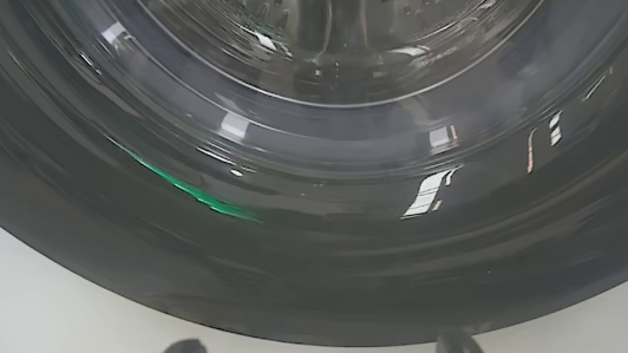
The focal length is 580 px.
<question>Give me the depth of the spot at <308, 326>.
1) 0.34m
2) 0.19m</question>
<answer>1)</answer>
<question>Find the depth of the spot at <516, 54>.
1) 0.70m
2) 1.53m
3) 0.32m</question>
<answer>3)</answer>
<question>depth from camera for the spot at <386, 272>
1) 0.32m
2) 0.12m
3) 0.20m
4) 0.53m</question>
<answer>1)</answer>
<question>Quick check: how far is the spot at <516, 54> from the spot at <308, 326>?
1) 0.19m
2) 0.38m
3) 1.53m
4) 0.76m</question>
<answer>1)</answer>
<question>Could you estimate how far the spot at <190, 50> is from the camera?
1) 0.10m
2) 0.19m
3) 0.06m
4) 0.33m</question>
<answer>4)</answer>
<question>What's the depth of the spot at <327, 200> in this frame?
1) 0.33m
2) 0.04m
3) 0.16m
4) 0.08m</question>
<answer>1)</answer>
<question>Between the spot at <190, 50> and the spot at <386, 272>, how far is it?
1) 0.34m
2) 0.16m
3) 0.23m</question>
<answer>2)</answer>
